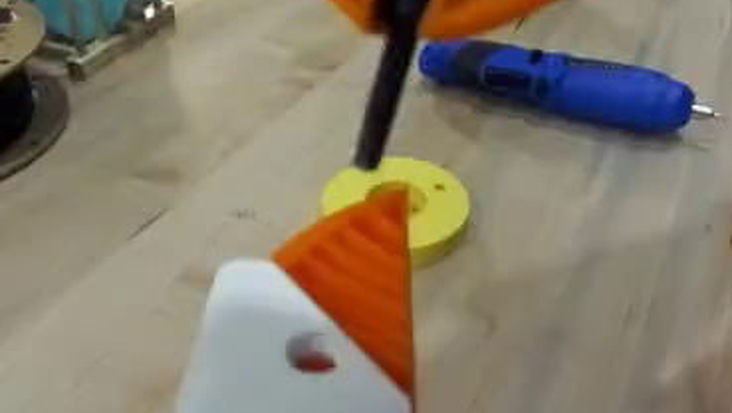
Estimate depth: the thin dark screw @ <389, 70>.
about 10.4 centimetres
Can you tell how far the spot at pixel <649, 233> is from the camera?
about 43.3 centimetres
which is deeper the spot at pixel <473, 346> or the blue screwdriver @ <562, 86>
the blue screwdriver @ <562, 86>
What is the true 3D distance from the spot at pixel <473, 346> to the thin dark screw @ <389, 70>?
about 28.1 centimetres
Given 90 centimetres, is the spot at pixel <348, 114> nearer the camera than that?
yes
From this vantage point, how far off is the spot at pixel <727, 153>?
about 49.9 centimetres
